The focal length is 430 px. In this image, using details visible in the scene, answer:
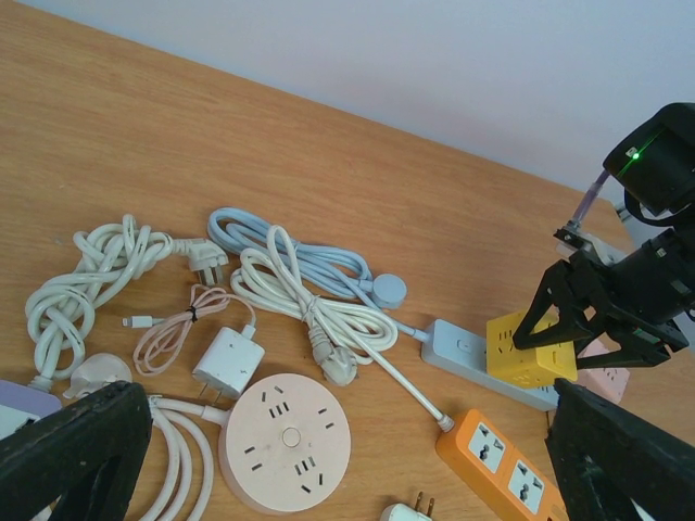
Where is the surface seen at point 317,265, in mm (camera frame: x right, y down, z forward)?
(-27, 8, 436)

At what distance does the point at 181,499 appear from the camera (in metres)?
0.292

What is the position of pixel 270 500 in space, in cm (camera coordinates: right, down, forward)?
(-5.1, 17.1, 29.6)

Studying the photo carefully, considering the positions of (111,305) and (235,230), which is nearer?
(111,305)

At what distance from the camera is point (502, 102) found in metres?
0.652

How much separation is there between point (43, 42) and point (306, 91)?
315 mm

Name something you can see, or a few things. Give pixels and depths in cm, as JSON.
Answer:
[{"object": "strip", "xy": [462, 350], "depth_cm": 44.8}, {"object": "cube", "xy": [532, 354], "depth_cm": 38.5}]

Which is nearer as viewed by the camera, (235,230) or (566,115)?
(235,230)

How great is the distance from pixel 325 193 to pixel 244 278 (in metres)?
0.179

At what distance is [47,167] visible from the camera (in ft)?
1.275

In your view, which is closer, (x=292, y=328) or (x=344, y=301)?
(x=292, y=328)

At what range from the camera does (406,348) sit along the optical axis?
0.452 metres

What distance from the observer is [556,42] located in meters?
0.575

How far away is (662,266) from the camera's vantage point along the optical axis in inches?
12.39

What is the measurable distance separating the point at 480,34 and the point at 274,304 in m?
0.448

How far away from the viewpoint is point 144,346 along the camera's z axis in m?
0.336

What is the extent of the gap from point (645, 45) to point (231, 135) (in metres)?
0.580

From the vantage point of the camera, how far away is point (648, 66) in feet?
2.022
